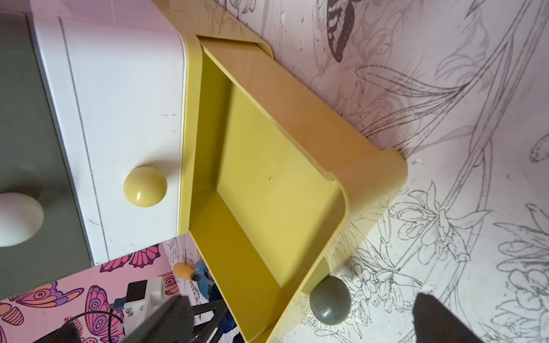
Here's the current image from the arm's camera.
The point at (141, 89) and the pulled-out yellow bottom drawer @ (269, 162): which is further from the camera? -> The pulled-out yellow bottom drawer @ (269, 162)
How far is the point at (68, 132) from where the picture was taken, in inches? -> About 6.4 in
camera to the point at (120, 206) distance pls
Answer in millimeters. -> About 207 mm
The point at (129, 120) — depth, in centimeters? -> About 17.7 cm
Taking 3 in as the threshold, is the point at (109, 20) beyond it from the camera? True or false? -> True
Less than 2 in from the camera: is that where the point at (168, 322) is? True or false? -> False
